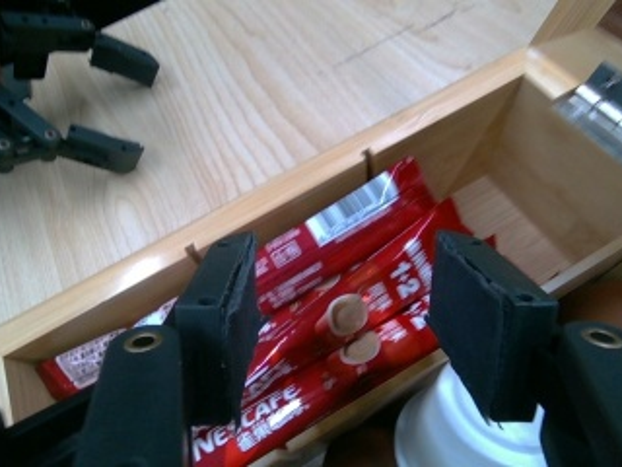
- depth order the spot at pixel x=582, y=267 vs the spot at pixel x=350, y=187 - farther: spot at pixel x=350, y=187
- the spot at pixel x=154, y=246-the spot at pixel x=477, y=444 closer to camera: spot at pixel x=477, y=444
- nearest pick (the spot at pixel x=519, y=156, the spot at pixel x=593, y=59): spot at pixel x=593, y=59
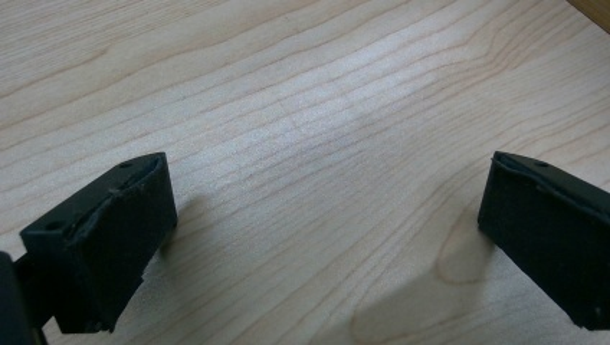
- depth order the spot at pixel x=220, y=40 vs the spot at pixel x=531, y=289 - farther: spot at pixel x=220, y=40
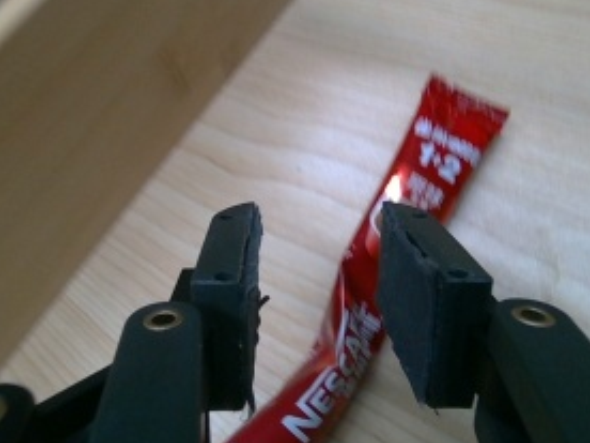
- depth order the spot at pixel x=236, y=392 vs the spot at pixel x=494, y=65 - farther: spot at pixel x=494, y=65
